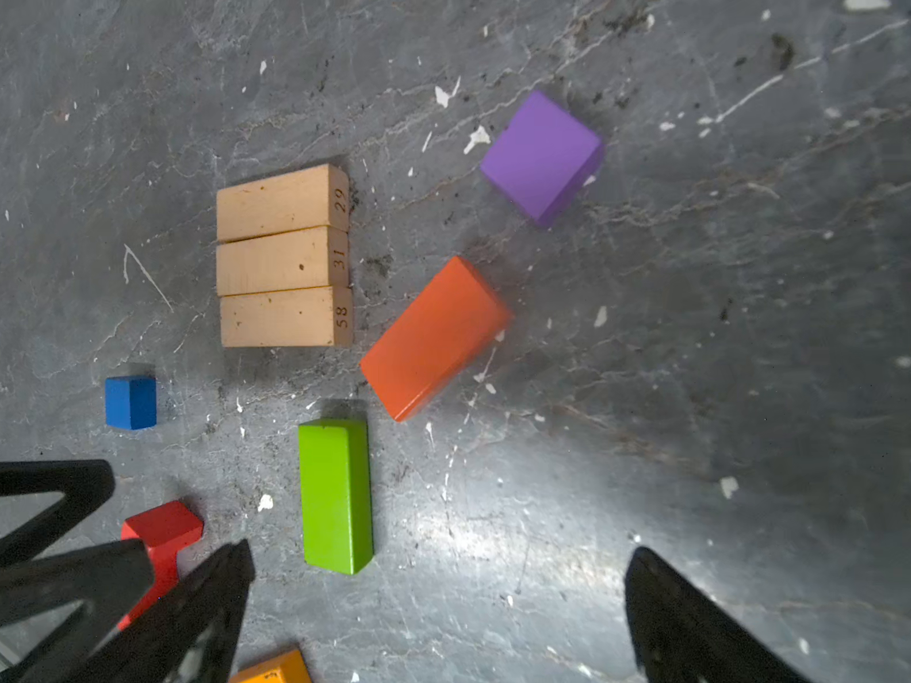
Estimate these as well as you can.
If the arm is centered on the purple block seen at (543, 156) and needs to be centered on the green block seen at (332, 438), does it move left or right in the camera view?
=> Left
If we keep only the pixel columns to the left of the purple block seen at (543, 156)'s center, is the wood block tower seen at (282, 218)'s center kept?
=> Yes
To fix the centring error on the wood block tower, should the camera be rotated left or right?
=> Left
